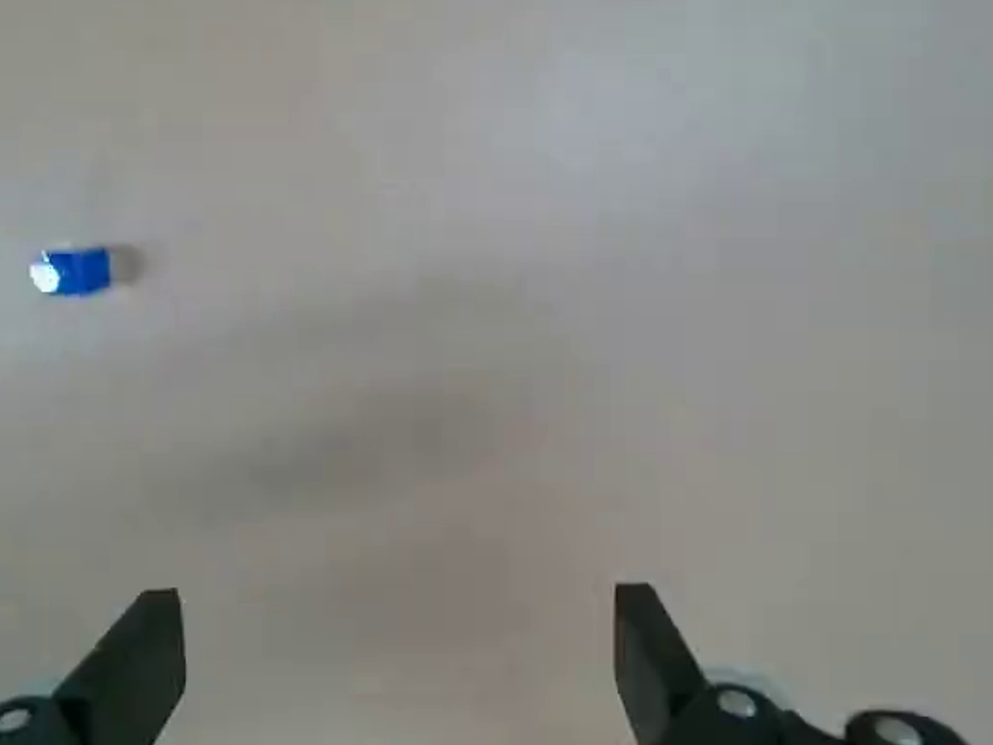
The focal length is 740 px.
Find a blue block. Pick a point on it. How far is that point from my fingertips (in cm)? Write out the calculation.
Where the fingertips would meet: at (405, 590), depth ~ 15.6 cm
Blue block: at (78, 272), depth ~ 53.5 cm
Forward = object depth - fingertip depth = 53.5 - 15.6 = 37.9 cm
Right of the fingertips ~ -26.0 cm
Down from the fingertips ~ -9.9 cm
Distance = sqrt(forward**2 + right**2 + down**2) = sqrt(37.9**2 + (-26.0)**2 + (-9.9)**2) = 47.0 cm
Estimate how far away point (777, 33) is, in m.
0.51
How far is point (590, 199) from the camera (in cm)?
54.0
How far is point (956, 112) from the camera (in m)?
0.51
